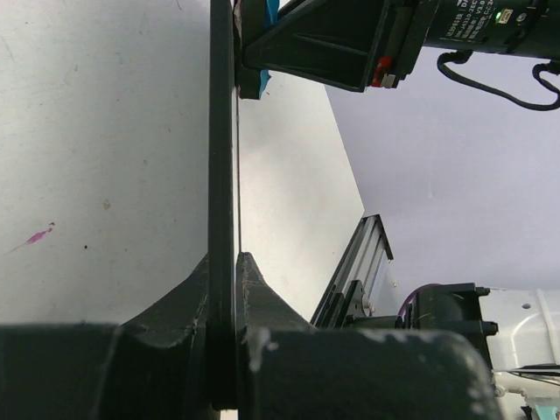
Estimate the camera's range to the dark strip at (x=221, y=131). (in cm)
roughly 9.7 centimetres

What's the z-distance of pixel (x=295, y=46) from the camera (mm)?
roughly 237 millimetres

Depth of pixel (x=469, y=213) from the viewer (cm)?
roughly 64.4 centimetres

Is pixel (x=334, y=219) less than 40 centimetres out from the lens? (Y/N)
N

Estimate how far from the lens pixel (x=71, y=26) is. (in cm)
roughly 20.2 centimetres

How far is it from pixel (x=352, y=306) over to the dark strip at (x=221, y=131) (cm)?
roughly 42.5 centimetres

